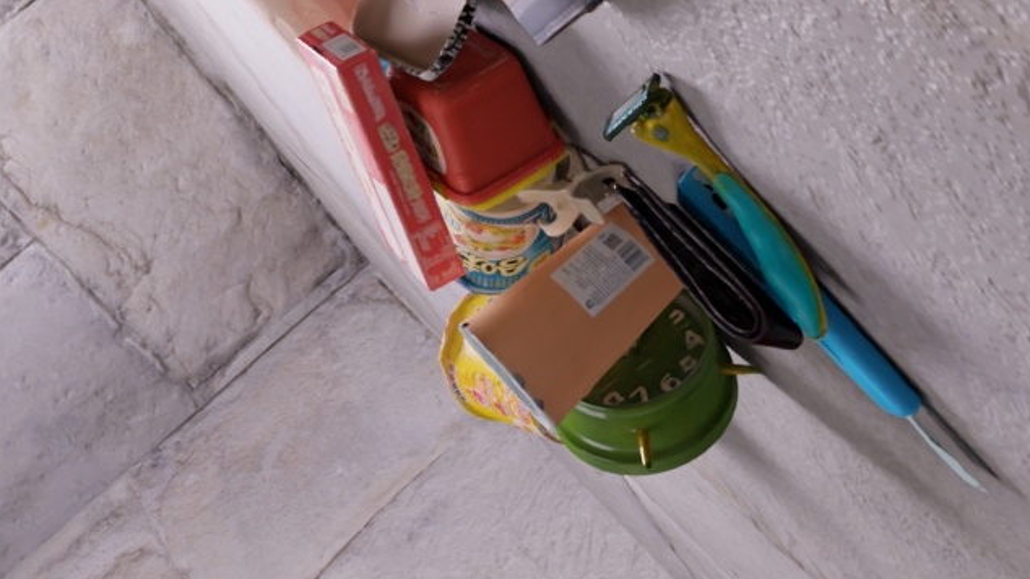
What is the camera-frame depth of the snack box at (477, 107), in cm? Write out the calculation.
Edges: (471, 33), (533, 174)
Actual span across the view ≈ 8.9 cm
Span in the image = √((533 - 471)² + (174 - 33)²) = 154 px
Focal length ≈ 1490 px
Distance from the camera = focal length × actual span / span in the image = 1490 × 8.9 / 154 = 86.1 cm
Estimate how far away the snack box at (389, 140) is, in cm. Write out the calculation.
Edges: (324, 24), (442, 289)
Actual span across the view ≈ 16.7 cm
Span in the image = √((442 - 324)² + (289 - 24)²) = 290 px
Distance from the camera = focal length × actual span / span in the image = 1490 × 16.7 / 290 = 85.8 cm
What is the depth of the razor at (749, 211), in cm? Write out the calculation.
Edges: (612, 113), (826, 329)
Actual span across the view ≈ 13.1 cm
Span in the image = √((826 - 612)² + (329 - 113)²) = 304 px
Distance from the camera = focal length × actual span / span in the image = 1490 × 13.1 / 304 = 64.2 cm
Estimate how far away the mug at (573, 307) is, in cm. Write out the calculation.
Edges: (504, 384), (656, 249)
Actual span across the view ≈ 11.4 cm
Span in the image = √((656 - 504)² + (384 - 249)²) = 203 px
Distance from the camera = focal length × actual span / span in the image = 1490 × 11.4 / 203 = 83.7 cm
